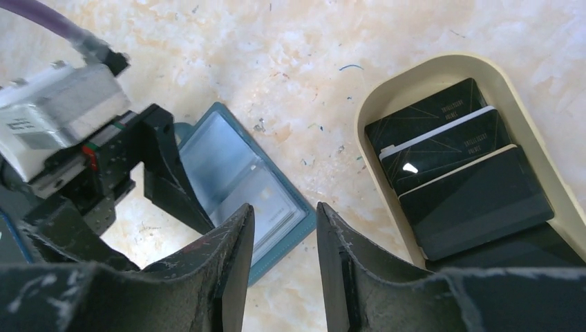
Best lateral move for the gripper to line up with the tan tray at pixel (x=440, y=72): right.
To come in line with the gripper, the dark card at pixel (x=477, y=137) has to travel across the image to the left.
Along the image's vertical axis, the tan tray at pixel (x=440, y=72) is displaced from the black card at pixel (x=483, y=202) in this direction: up.
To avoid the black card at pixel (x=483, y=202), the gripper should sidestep left.
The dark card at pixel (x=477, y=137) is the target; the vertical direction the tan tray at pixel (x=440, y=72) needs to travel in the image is down.
